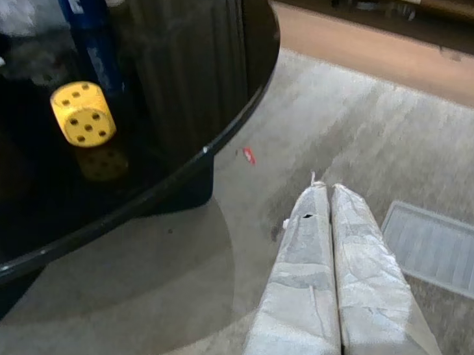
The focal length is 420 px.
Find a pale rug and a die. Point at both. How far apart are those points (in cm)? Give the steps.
Pale rug: pixel (113, 347), depth ≈ 76.6 cm
Die: pixel (78, 100), depth ≈ 42.7 cm
Gap across the image ≈ 36.9 cm
Depth gap = 76.6 - 42.7 = 33.9 cm
Straight-line distance = √(gap across the image² + depth gap²) = √(36.9² + 33.9²) = 50.1 cm
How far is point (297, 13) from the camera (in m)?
1.627
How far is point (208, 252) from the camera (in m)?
0.899
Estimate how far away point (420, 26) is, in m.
1.572
